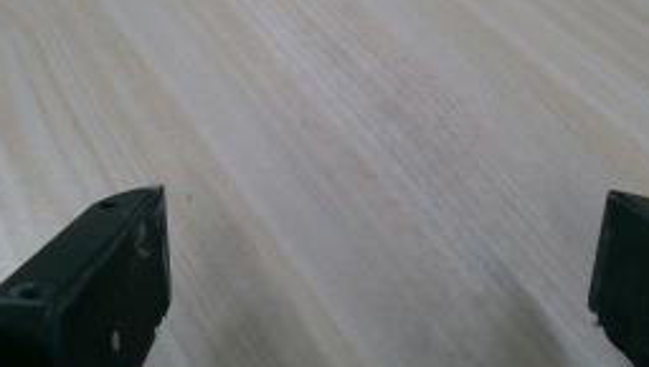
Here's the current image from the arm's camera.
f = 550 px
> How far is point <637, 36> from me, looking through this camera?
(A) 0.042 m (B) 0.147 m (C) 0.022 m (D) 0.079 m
B
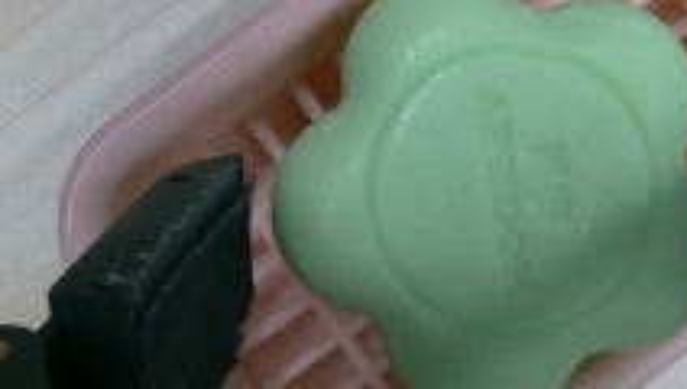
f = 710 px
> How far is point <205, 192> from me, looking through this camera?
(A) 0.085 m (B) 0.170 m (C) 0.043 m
A
